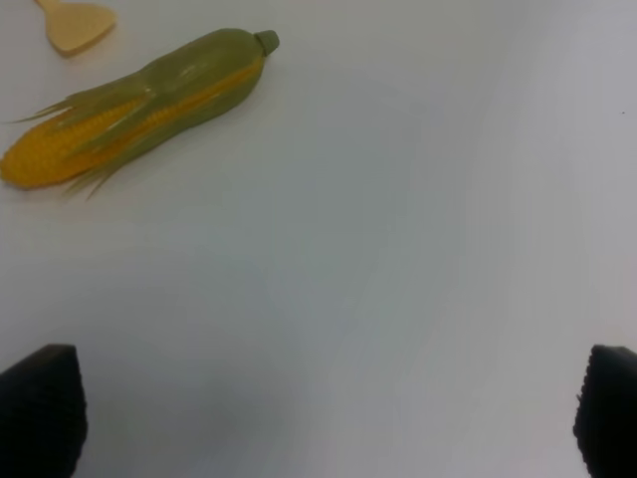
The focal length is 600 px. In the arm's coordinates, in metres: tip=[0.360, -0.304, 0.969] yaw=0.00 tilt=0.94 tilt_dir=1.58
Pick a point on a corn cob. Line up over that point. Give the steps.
Corn cob: pixel (134, 105)
Where the gripper would land: below the picture
Error right in the picture ≈ -0.117 m
Error up in the picture ≈ 0.244 m
Picture right, in the arm's axes = (cos(yaw), sin(yaw)) = (cos(0.00), sin(0.00)) = (1.000, 0.000)
Picture up, in the arm's axes = (-sin(yaw), cos(yaw)) = (0.000, 1.000)
Move = error right × picture right + error up × picture up = -0.117 × (1.000, 0.000) + 0.244 × (0.000, 1.000) = (-0.117, 0.244) m
New position = tip + move = (0.360, -0.304) + (-0.117, 0.244) = (0.243, -0.060) m
Length of the move = √((-0.117)² + 0.244²) = 0.271 m
Lined up to begin with (within 0.02 m)? 0.271 ≥ 0.02, so no
